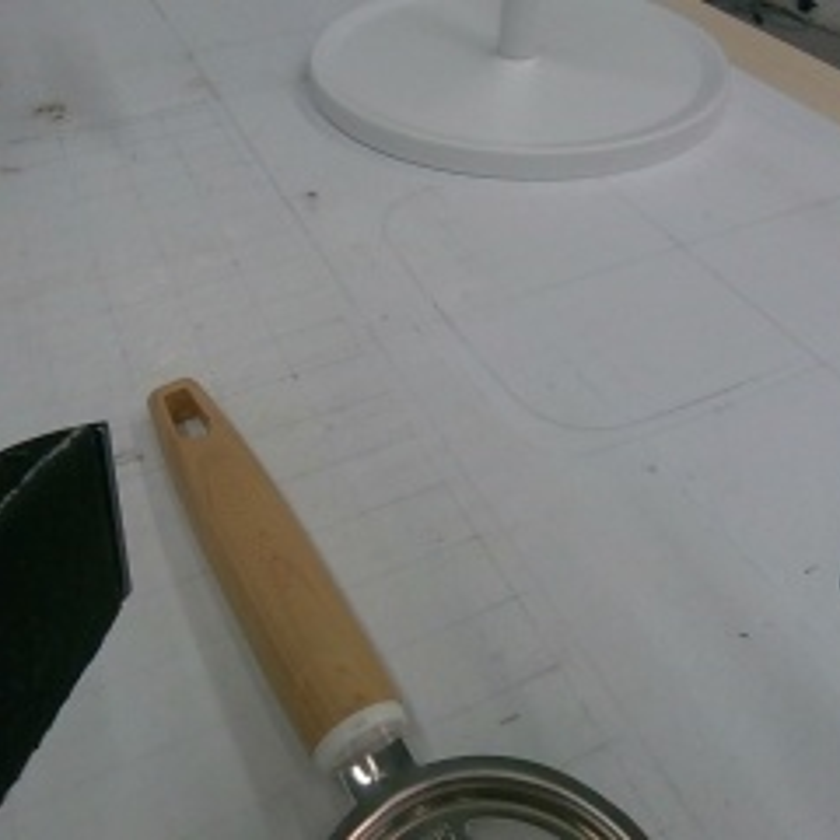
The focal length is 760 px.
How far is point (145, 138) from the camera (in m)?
0.349
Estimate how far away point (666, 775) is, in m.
0.157
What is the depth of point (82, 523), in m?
0.080
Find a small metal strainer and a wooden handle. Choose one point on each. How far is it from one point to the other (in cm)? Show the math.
Small metal strainer: at (477, 796), depth ≈ 14.3 cm
Wooden handle: at (302, 628), depth ≈ 16.0 cm
Offset in the image plane ≈ 4.4 cm
Depth offset = 16.0 - 14.3 = 1.7 cm
Distance = sqrt(offset in the image plane^2 + depth offset^2) = sqrt(4.4^2 + 1.7^2) = 4.7 cm
